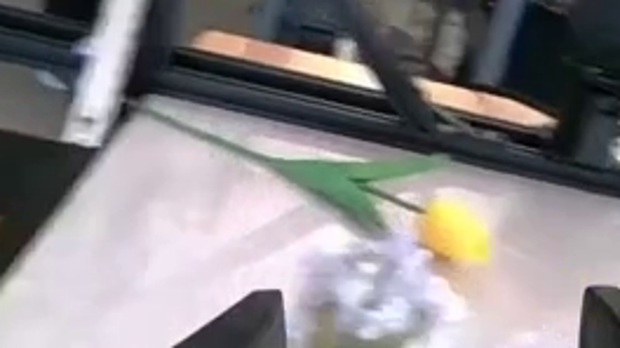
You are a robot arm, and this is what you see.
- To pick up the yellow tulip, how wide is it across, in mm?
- 42 mm
